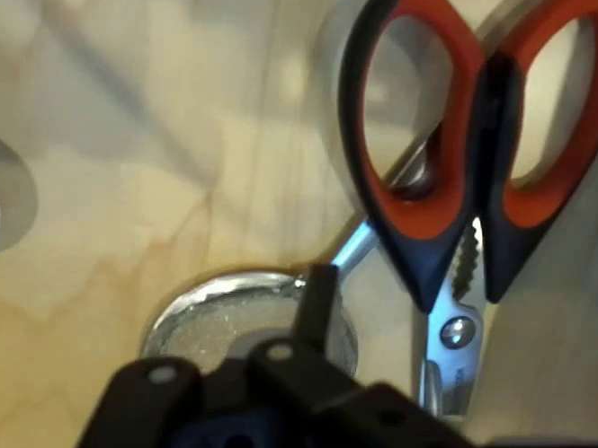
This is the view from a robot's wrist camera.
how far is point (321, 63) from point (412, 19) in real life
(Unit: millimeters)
approximately 32 mm
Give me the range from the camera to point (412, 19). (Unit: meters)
approximately 0.203 m
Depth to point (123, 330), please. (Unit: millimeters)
approximately 246 mm
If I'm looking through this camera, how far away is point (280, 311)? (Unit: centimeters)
approximately 24.4 cm
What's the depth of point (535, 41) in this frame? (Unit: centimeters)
approximately 19.4 cm
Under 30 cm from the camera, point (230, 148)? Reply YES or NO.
YES
